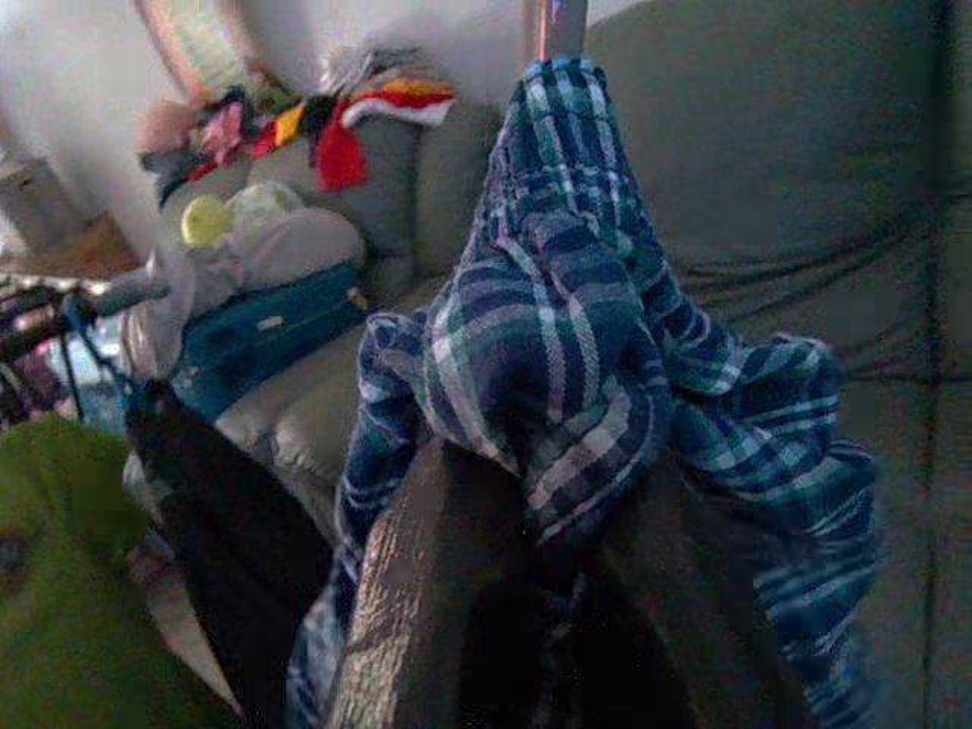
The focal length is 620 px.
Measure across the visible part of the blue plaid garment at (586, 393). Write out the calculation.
Actual size ≈ 8.0 cm
Opposite edges: (362, 394), (838, 393)
Size in the image = √((838 - 362)² + (394 - 393)²) = 476 px
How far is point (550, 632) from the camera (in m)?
0.068
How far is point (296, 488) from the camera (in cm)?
83.0
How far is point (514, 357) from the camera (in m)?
0.063
